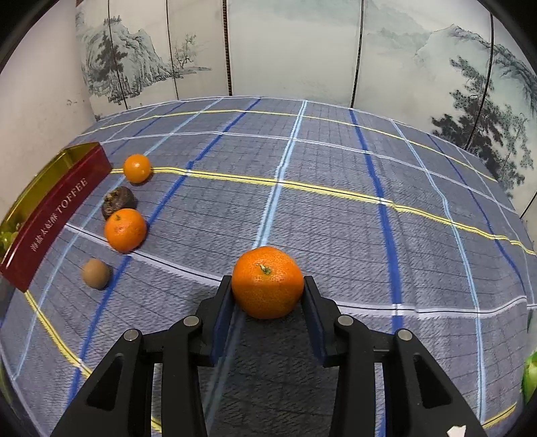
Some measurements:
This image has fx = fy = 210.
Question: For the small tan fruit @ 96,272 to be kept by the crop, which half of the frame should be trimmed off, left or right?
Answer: right

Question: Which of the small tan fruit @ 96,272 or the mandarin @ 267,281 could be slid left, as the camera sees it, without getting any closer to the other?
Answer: the small tan fruit

